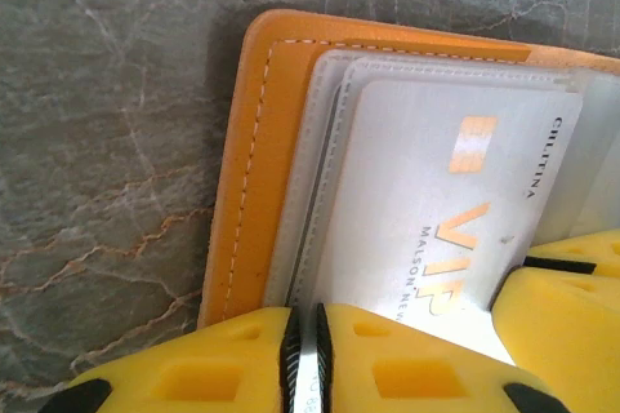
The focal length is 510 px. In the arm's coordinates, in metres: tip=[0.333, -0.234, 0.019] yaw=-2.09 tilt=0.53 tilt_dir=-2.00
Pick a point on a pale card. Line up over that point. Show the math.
Pale card: at (435, 203)
Where the gripper would land: (305, 327)
Offset right in the image ≈ 0.026 m
Offset up in the image ≈ 0.022 m
Image right, in the arm's axes = (cos(yaw), sin(yaw)) = (cos(-2.09), sin(-2.09)) = (-0.496, -0.868)
Image up, in the arm's axes = (-sin(yaw), cos(yaw)) = (0.868, -0.496)
Move = offset right * image right + offset up * image up = 0.026 * (-0.496, -0.868) + 0.022 * (0.868, -0.496) = (0.006, -0.033) m
Target = tip + move = (0.333, -0.234) + (0.006, -0.033) = (0.339, -0.267) m
Length of the move = sqrt(0.006^2 + (-0.033)^2) = 0.034 m
Lined up to begin with (within 0.02 m)? 0.034 >= 0.02, so no
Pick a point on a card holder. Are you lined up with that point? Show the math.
Card holder: at (232, 216)
Where the gripper would land: (305, 327)
Offset right in the image ≈ -0.011 m
Offset up in the image ≈ 0.027 m
Image right, in the arm's axes = (cos(yaw), sin(yaw)) = (cos(-2.09), sin(-2.09)) = (-0.496, -0.868)
Image up, in the arm's axes = (-sin(yaw), cos(yaw)) = (0.868, -0.496)
Move = offset right * image right + offset up * image up = -0.011 * (-0.496, -0.868) + 0.027 * (0.868, -0.496) = (0.029, -0.004) m
Target = tip + move = (0.333, -0.234) + (0.029, -0.004) = (0.362, -0.238) m
Length of the move = sqrt(0.029^2 + (-0.004)^2) = 0.029 m
Lined up (within 0.02 m)? 0.029 >= 0.02, so no
